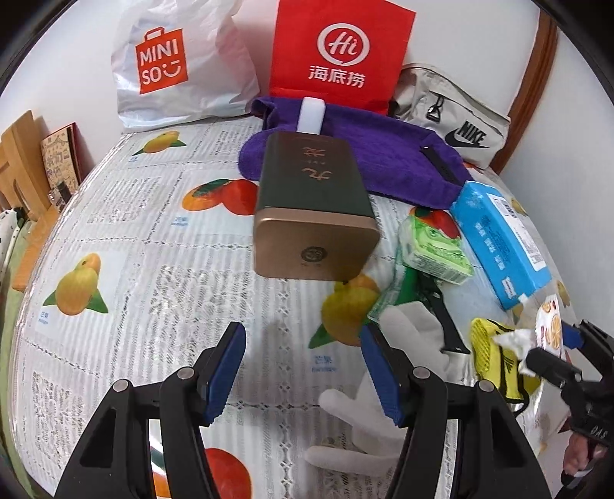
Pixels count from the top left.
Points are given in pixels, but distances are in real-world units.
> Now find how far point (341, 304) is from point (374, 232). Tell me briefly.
That's roughly 6.3 cm.
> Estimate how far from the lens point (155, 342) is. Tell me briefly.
The depth is 13.3 cm.
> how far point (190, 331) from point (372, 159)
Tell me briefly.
About 30.5 cm apart.
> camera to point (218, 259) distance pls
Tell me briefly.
17.9 cm or so.
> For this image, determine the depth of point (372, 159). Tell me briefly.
29.8 cm, roughly.
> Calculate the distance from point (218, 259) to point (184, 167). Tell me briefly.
Approximately 14.7 cm.
